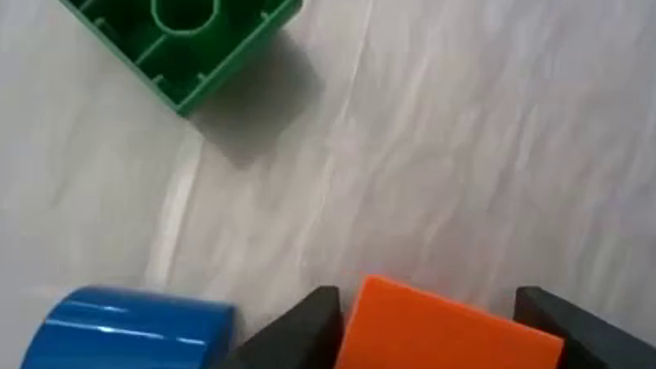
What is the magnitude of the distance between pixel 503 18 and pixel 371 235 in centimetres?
5.9

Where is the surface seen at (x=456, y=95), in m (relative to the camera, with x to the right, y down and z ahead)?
(0.029, -0.020, 0.120)

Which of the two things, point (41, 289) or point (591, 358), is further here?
point (41, 289)

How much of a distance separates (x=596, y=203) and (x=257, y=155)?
7.6 cm

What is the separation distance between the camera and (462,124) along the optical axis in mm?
118

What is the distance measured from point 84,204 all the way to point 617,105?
122 mm

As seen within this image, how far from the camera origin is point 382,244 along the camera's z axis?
0.374ft

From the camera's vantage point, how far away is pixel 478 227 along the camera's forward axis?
0.113 metres

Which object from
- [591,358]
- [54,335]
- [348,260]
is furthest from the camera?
[348,260]

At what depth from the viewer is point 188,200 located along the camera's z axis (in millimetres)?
119

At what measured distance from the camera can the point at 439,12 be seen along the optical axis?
0.406ft

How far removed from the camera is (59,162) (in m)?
0.122

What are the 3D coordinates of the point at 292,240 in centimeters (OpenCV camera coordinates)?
(-0.7, 1.2, 11.5)

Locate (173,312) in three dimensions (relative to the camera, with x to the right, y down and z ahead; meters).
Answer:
(-0.029, 0.024, 0.101)

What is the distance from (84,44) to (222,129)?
0.039 metres

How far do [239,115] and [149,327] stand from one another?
0.164 feet

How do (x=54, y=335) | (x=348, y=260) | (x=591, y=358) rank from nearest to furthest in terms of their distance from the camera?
(x=591, y=358) → (x=54, y=335) → (x=348, y=260)

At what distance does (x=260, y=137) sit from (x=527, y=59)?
63 mm

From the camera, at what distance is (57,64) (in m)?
0.127

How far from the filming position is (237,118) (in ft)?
0.399

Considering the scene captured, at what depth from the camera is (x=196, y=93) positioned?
9.6 centimetres

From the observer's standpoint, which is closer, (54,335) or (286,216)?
(54,335)

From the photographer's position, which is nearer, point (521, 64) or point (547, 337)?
point (547, 337)
